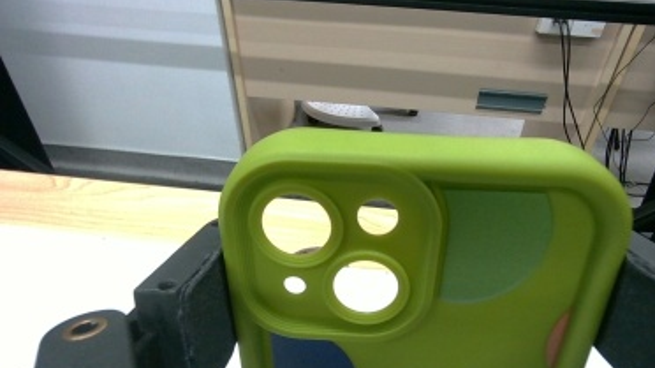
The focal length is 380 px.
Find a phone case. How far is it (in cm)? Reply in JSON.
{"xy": [486, 275], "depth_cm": 6.8}
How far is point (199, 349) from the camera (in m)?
0.066
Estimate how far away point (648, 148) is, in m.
1.483
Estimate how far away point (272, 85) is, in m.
1.289
